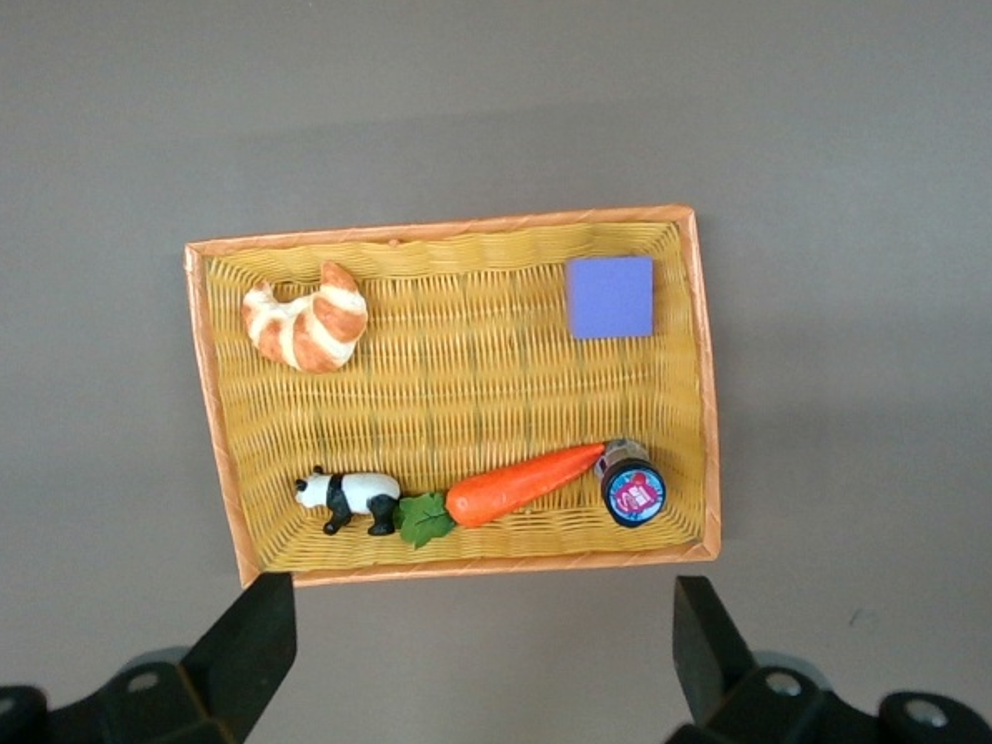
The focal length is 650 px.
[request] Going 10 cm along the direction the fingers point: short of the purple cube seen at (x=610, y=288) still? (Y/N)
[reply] Y
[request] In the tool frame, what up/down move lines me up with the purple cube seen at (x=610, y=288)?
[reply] up by 9.5 cm
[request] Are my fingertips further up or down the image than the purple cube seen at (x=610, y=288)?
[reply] down
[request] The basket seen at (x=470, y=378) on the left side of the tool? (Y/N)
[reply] Y
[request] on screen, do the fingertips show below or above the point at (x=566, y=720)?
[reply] above
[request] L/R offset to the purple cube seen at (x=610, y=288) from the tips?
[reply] right by 7.4 cm
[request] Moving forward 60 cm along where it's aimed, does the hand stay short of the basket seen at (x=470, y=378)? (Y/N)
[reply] N
